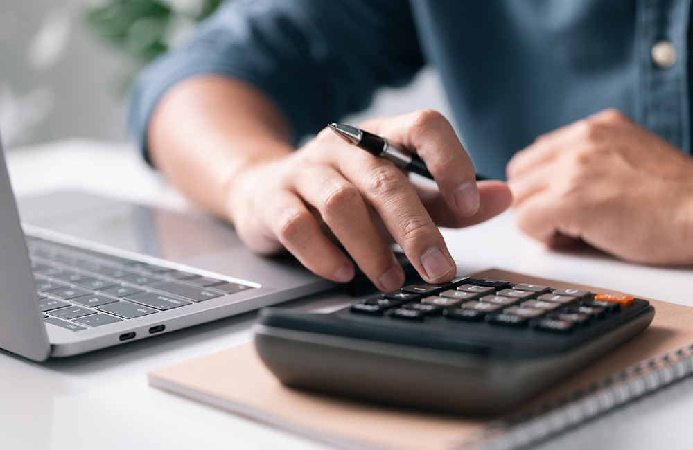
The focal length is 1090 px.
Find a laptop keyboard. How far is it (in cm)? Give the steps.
Location: (111, 286)
Edge pixels: (34, 277), (251, 288)
Apparent size = √((251 - 34)² + (288 - 277)²) = 217 px
Physical size ≈ 11.8 cm
Depth = focal length × physical size / apparent size = 1090 × 11.8 / 217 = 59.3 cm
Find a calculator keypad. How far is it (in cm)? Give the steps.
Location: (495, 304)
Edge pixels: (352, 306), (626, 306)
Apparent size = 626 - 352 = 274 px
Physical size ≈ 12.4 cm
Depth = focal length × physical size / apparent size = 1090 × 12.4 / 274 = 49.3 cm
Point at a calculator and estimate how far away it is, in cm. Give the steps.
Location: (448, 343)
Edge pixels: (259, 354), (650, 320)
Apparent size = √((650 - 259)² + (354 - 320)²) = 392 px
Physical size ≈ 16.3 cm
Depth = focal length × physical size / apparent size = 1090 × 16.3 / 392 = 45.3 cm
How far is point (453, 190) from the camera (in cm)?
60.2
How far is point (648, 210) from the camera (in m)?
0.65
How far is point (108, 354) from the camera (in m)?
0.54
